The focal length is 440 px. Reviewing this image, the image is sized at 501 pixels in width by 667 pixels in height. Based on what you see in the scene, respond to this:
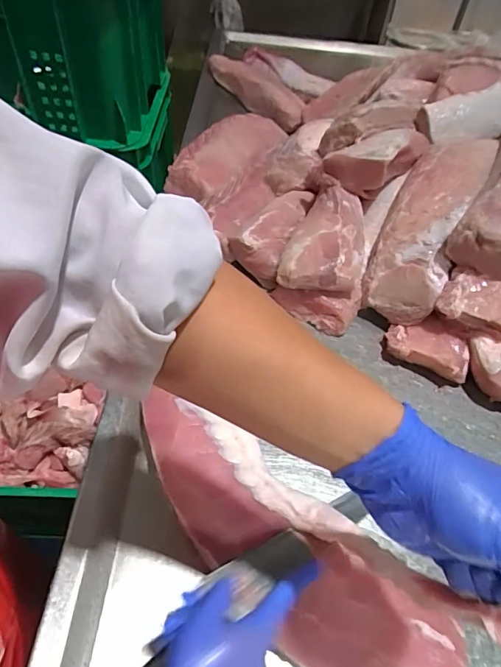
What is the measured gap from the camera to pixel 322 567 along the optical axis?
413 mm

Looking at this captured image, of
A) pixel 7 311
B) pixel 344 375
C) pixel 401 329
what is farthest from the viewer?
pixel 401 329

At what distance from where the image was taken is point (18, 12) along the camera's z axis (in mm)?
564

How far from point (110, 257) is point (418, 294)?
0.579 meters

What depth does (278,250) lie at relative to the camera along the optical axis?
794mm

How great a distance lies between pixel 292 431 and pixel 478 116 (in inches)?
41.36

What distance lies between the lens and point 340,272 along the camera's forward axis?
0.700 metres

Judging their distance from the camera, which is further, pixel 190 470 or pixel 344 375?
pixel 190 470

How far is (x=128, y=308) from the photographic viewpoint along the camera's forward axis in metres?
0.219

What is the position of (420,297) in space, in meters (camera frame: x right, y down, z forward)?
(0.269, -0.058, 0.702)

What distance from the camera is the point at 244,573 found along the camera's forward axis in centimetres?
40.1

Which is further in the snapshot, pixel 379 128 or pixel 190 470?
pixel 379 128

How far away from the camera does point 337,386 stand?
0.873ft

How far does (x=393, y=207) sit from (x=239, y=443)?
506mm

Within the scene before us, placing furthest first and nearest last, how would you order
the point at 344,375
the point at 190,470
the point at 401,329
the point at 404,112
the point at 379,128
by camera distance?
the point at 404,112, the point at 379,128, the point at 401,329, the point at 190,470, the point at 344,375

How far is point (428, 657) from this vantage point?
40.7 cm

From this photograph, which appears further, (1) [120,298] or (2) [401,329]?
(2) [401,329]

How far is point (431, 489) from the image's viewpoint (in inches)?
9.79

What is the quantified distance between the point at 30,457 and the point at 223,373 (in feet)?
2.970

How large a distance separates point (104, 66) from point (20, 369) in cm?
53.7

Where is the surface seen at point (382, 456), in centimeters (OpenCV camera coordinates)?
(7.7, 7.2, 26.0)

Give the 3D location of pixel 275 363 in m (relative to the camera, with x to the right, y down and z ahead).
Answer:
(0.015, 0.017, 0.260)

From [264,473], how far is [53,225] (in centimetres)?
35.4
